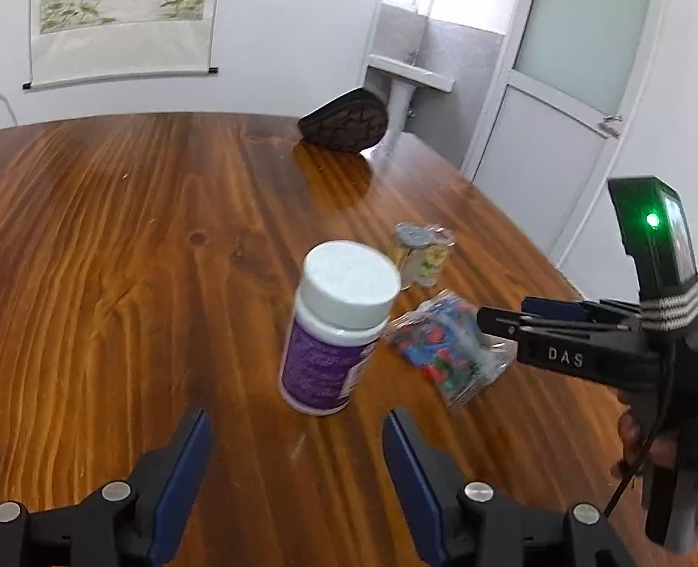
**Check whether the dark woven pouch at 345,121 lies at a greater depth than the wooden table at 115,251. Yes or no?**
Yes

**Report the point-to-point distance between the purple label at 323,367 and the wooden table at 115,251.**
22.3 centimetres

**how far away is the dark woven pouch at 345,121 from pixel 513,118**
160.7 centimetres

**Give me the depth of the purple label at 323,367.**
19.6 centimetres

**How far off is pixel 385,166 from whoever took this picture?**
58.9 centimetres

